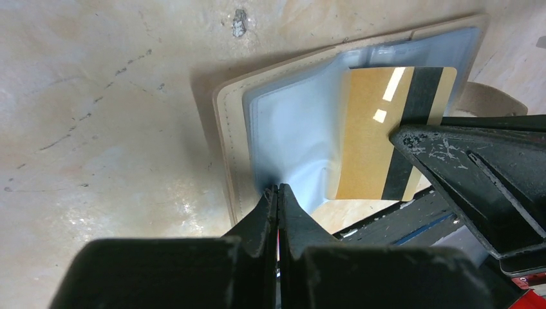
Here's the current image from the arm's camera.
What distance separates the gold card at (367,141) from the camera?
0.150 m.
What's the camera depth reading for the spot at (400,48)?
0.133 m.
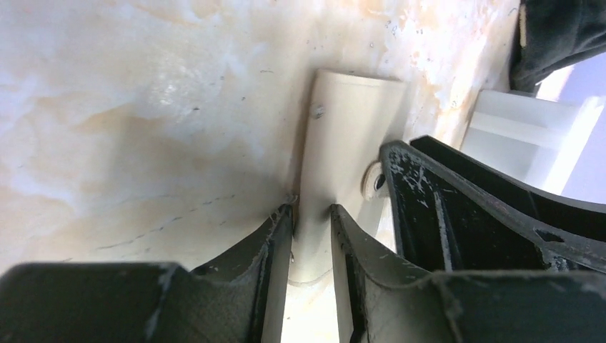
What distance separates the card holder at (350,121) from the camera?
0.148 m.
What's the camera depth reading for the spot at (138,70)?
0.087 m.
